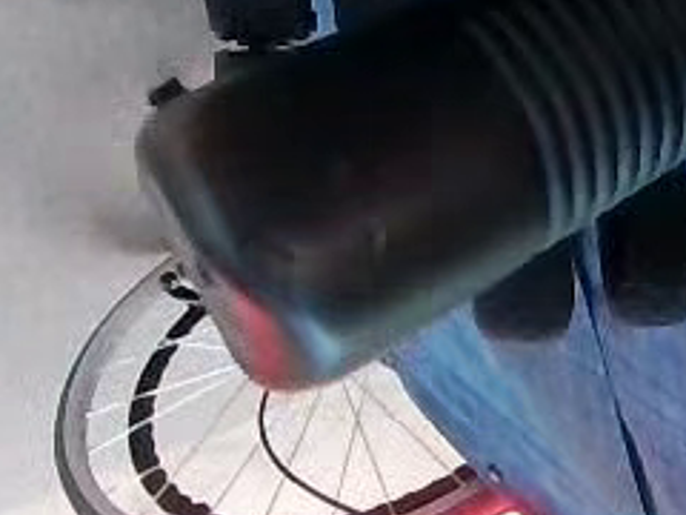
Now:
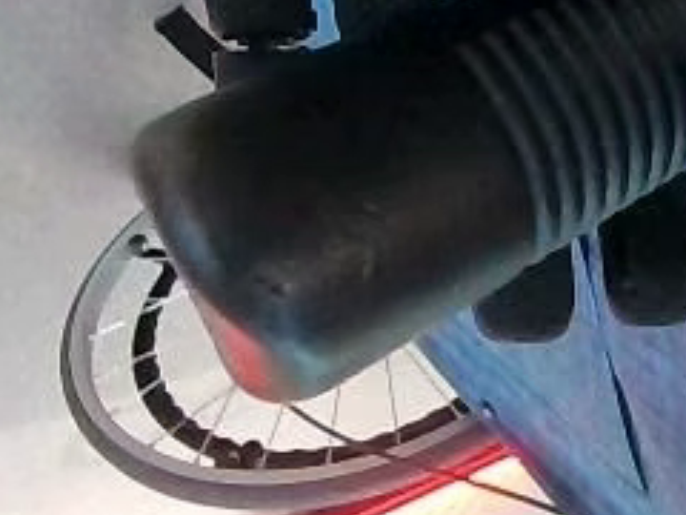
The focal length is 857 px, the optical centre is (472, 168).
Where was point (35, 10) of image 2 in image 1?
[85, 71]
